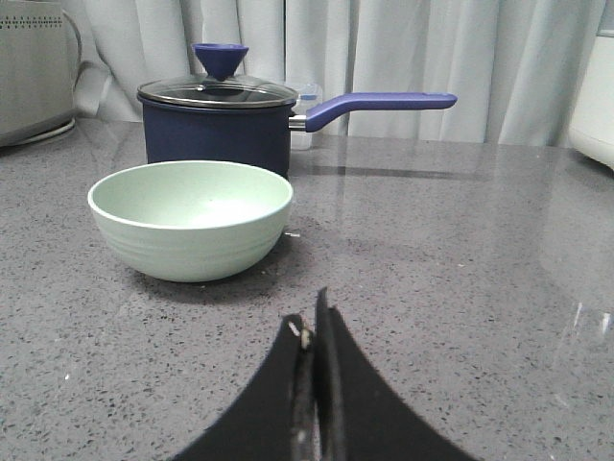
The saucepan near column 216, row 119 appears at a camera distance of 44.3 centimetres.
Seen from the camera, the spot at column 324, row 70 lies at a depth of 73.5 centimetres.
distance from the spot at column 477, row 130 to the saucepan near column 216, row 119 is roughly 45.4 centimetres
From the lens, the spot at column 477, row 130 is about 73.1 centimetres away.
